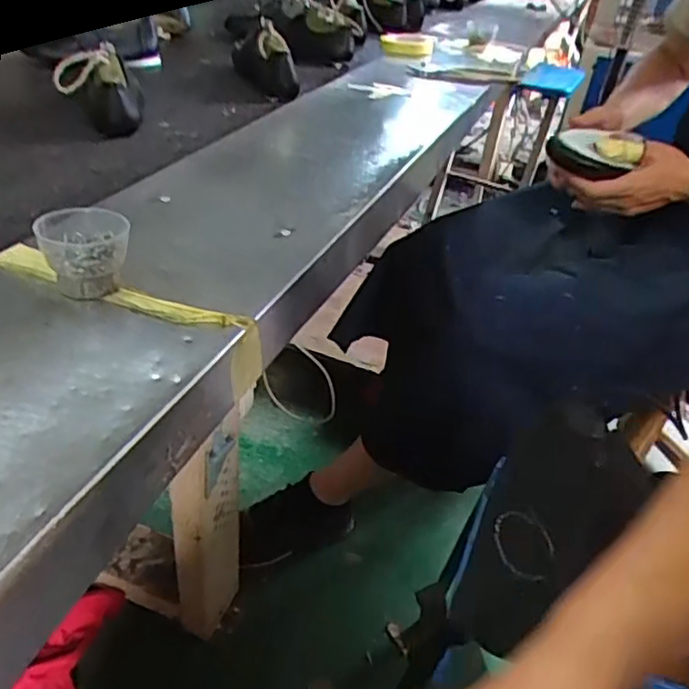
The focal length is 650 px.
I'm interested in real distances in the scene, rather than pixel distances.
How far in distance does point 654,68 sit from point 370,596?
102.5 centimetres

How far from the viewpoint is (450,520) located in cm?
114.5

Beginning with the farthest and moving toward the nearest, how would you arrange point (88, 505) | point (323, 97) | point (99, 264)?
1. point (323, 97)
2. point (99, 264)
3. point (88, 505)

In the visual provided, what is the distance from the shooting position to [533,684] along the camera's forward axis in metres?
0.286

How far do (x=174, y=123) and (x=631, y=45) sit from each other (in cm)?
188.7

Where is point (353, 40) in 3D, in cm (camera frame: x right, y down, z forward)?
(1.7, -61.0, 130.6)

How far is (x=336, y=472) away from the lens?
1.031 meters

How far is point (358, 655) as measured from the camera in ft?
3.248

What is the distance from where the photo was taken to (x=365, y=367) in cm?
141.7

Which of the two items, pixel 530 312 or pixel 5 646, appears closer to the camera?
pixel 5 646

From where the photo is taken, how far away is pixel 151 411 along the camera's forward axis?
15.39 inches

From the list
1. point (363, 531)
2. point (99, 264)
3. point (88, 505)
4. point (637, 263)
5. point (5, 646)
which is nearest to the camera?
point (5, 646)

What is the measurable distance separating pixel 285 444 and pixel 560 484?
2.534ft

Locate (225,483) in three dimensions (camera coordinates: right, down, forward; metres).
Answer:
(-0.155, 0.181, 0.851)

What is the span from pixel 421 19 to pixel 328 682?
5.136 ft

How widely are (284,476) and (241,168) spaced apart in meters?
0.722

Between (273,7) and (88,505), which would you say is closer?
(88,505)

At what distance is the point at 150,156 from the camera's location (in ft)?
2.688

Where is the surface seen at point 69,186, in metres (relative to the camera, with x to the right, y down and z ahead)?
(-0.311, -0.178, 0.736)

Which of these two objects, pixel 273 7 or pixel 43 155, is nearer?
pixel 43 155

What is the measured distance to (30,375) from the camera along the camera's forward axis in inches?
15.95

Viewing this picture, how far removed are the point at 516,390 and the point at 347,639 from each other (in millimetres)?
469

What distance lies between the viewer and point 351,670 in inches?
38.27
